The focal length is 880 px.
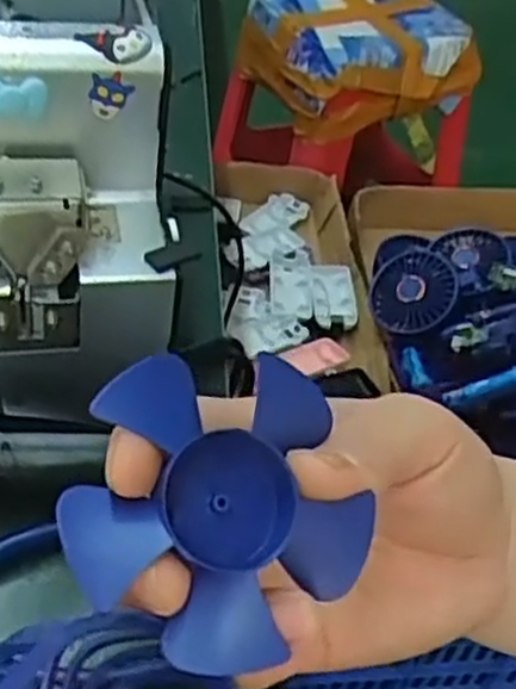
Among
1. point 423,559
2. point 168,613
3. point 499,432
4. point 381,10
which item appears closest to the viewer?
point 168,613

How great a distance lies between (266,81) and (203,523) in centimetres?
121.4

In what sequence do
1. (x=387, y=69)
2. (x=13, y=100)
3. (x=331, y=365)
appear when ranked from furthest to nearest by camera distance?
(x=387, y=69) > (x=331, y=365) > (x=13, y=100)

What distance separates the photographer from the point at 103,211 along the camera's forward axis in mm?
367

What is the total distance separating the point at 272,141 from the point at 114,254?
1.252 meters

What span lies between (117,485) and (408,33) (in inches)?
49.80

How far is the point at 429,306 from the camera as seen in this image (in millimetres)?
831

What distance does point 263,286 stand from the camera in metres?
0.943

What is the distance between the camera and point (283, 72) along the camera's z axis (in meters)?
1.292

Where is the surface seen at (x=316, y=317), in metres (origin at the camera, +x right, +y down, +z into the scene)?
(0.060, -0.028, 0.915)

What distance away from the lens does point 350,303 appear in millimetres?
927

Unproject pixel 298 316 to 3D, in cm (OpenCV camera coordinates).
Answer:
(4.2, -2.9, 91.4)

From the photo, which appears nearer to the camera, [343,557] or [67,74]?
[343,557]

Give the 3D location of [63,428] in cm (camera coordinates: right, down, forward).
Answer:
(-7.5, 3.2, 33.5)

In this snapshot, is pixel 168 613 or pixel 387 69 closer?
pixel 168 613

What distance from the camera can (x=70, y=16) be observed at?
1.324 ft

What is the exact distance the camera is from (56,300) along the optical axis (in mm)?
339

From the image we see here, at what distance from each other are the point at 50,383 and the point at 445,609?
0.190 metres

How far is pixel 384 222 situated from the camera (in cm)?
104.6

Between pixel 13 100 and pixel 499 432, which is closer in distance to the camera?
pixel 13 100

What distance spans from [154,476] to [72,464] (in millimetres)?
156

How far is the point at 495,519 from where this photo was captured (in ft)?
0.884

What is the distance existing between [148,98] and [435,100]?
1.064 meters
